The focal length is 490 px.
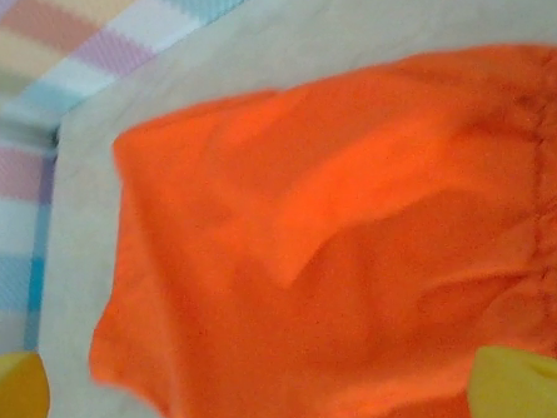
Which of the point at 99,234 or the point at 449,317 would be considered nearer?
the point at 449,317

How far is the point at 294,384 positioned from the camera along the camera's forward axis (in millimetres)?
337

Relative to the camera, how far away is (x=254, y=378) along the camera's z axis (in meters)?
0.362

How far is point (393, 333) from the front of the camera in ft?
1.004

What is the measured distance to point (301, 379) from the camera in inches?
13.20

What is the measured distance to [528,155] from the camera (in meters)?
0.268

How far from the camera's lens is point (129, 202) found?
0.546 metres

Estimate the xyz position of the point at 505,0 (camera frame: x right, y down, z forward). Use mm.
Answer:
(143, -132, 314)

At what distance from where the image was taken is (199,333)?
0.414 meters

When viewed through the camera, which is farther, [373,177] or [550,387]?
[373,177]

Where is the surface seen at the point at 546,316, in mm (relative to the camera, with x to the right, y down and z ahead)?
(132, 53, 252)

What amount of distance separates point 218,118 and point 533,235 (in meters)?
0.291

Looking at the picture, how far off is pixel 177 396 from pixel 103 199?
12.45 inches

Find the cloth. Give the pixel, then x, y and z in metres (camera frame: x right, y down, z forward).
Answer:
(354, 263), at (0.051, 0.036, 0.337)

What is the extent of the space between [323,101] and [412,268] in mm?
132

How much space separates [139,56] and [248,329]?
1.242 feet

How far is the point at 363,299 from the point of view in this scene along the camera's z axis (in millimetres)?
327

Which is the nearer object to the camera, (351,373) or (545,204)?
(545,204)
